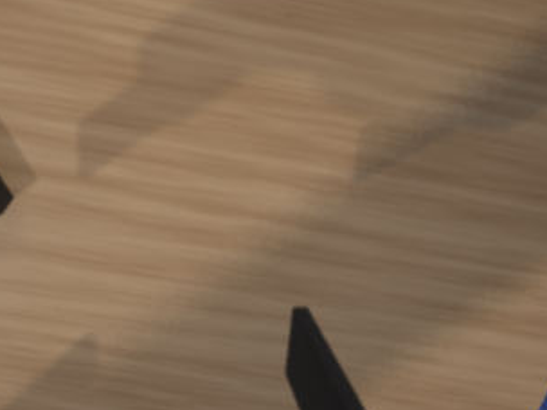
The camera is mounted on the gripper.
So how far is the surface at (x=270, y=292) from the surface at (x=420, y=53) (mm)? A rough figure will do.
approx 102 mm
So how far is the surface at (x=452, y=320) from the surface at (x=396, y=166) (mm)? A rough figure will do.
approx 72 mm
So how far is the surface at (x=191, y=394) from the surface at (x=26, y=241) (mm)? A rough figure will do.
approx 95 mm
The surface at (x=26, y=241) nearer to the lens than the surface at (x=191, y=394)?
Yep.
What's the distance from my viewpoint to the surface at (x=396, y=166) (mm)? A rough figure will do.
Depth: 216 mm.
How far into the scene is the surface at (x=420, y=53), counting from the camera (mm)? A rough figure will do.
Around 204 mm.
